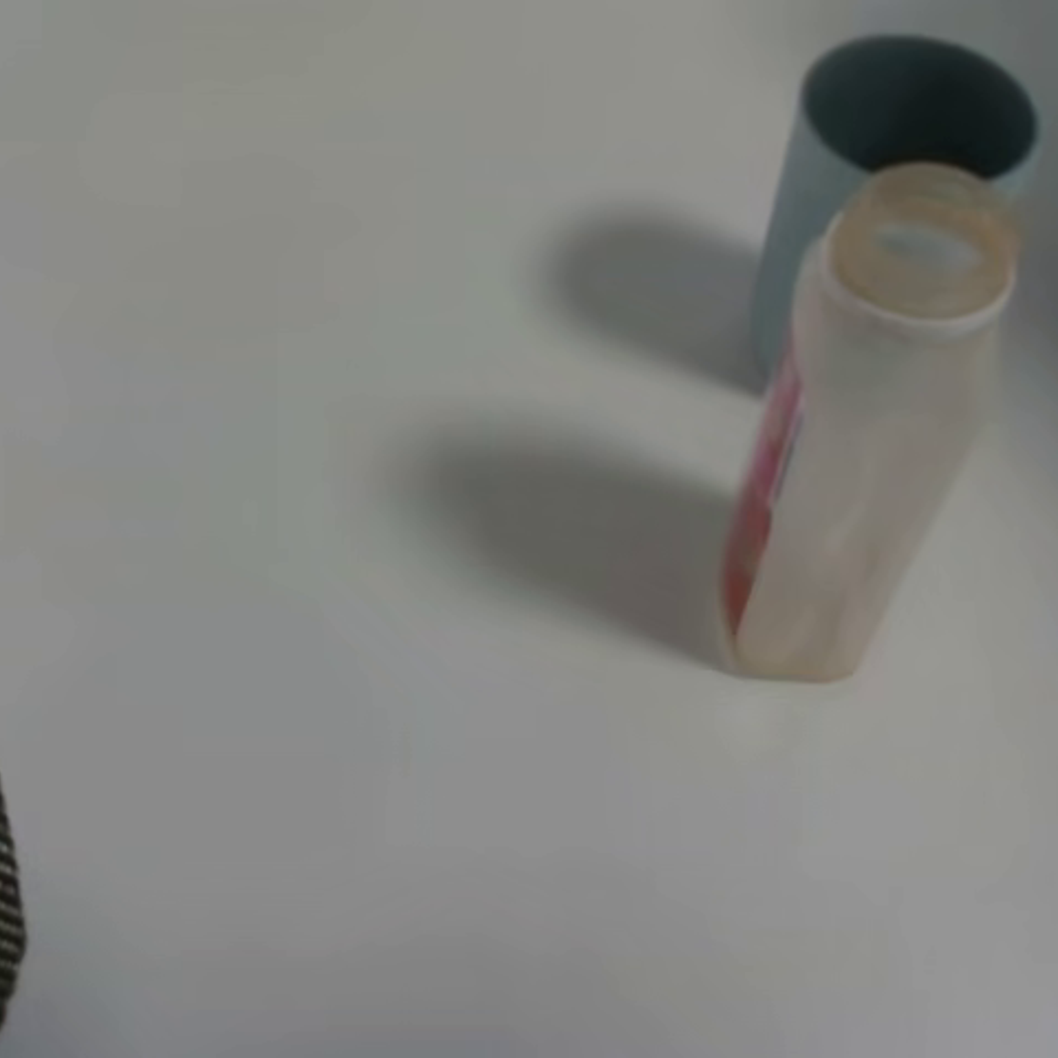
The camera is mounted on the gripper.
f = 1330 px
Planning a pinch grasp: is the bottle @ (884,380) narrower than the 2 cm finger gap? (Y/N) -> N
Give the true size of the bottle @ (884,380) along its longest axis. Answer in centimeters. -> It's about 14.6 cm long.
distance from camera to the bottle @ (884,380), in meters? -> I'd say 0.308 m.
